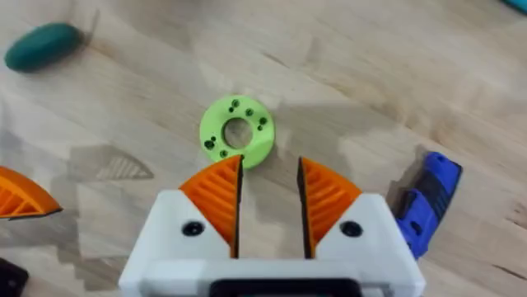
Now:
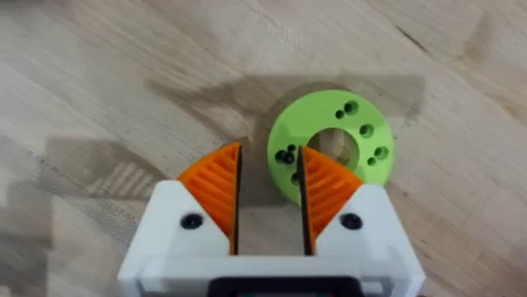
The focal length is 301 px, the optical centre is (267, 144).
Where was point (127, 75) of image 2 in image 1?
[110, 106]
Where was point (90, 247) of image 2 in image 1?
[102, 212]
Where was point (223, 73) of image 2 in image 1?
[165, 96]
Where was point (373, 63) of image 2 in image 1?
[252, 76]
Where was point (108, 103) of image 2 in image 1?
[102, 124]
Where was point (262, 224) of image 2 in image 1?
hidden
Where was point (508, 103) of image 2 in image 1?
[340, 87]
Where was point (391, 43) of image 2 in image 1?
[261, 63]
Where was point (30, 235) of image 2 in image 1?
[66, 210]
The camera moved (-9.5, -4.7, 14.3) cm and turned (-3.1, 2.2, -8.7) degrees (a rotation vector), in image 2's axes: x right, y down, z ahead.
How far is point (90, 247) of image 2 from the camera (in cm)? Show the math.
Same point in image 1: (102, 212)
Lens distortion: small
With the camera's turn undone = (102, 212) rotated by (3.1, -2.2, 8.7) degrees = (81, 170)
Parallax in y = 170 - 247 = -77 px
Pixels from centre = 170 - 144 = 26 px
Depth = (focal length · move down - pixels from centre · move ahead) / parallax = (301 · (-4.7) - 26 · 14.3) / (-77) = (-1414.7 - 371.8) / (-77) = -1786.5 / (-77) = 23.2 cm
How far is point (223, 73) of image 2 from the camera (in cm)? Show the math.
Same point in image 1: (165, 96)
Lens distortion: small
With the camera's turn undone = (165, 96) rotated by (3.1, -2.2, 8.7) degrees = (161, 62)
Parallax in x = 161 - 223 = -62 px
Pixels from centre = 161 - 267 = -106 px
Depth = (focal length · move right - pixels from centre · move ahead) / parallax = (301 · (-9.5) - (-106) · 14.3) / (-62) = (-2859.5 - (-1515.8)) / (-62) = -1343.7 / (-62) = 21.7 cm
